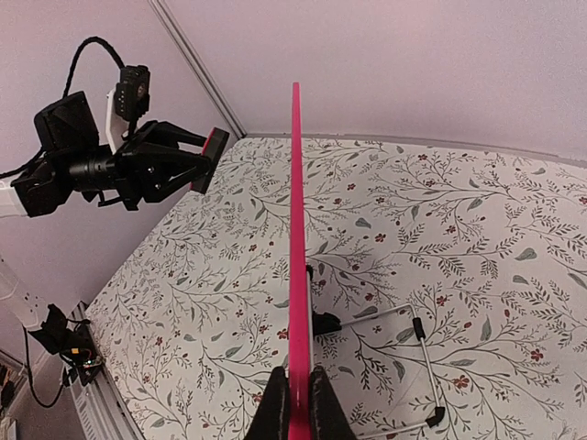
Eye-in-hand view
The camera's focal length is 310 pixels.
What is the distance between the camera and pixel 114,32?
650 mm
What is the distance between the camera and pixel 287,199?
627 mm
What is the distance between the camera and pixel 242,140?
943 mm
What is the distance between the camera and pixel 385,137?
630 mm
